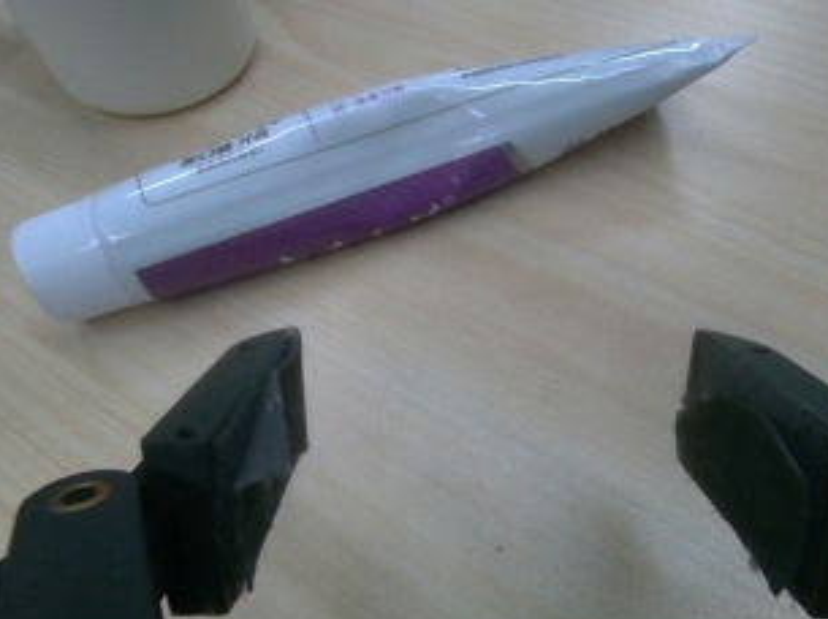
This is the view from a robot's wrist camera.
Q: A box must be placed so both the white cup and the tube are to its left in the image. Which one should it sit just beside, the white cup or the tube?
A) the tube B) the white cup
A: A
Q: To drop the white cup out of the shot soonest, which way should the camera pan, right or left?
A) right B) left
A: A
